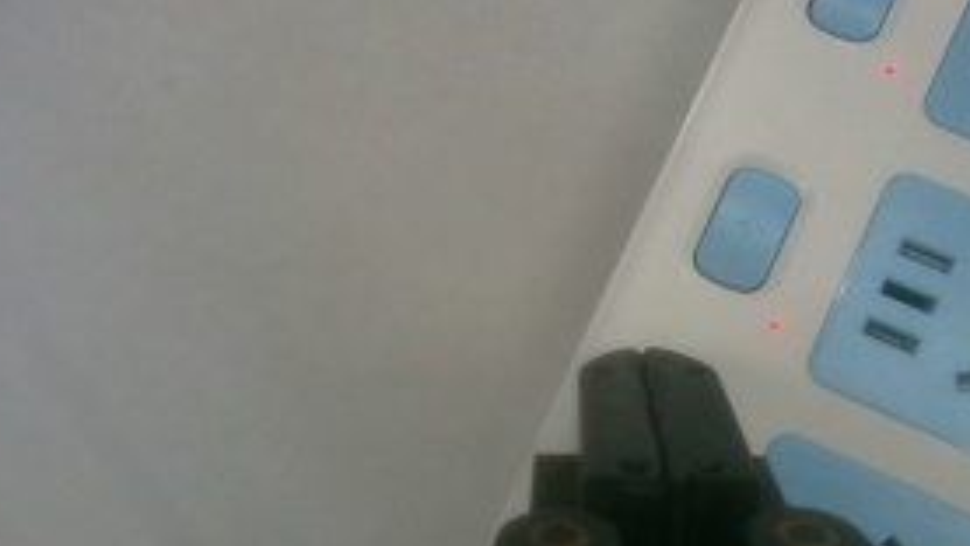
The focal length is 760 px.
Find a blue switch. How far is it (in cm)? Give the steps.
Position in the image: (744, 225)
Edge pixels: (720, 285), (772, 174)
Apparent span = √((772 - 720)² + (285 - 174)²) = 123 px
Physical span ≈ 1.8 cm
Distance from the camera = focal length · physical span / apparent span = 760 · 1.8 / 123 = 11.1 cm
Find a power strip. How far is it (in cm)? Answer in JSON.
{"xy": [849, 127], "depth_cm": 11.2}
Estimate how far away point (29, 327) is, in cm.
15.5
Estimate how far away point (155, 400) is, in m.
0.151
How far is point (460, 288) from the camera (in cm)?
14.7
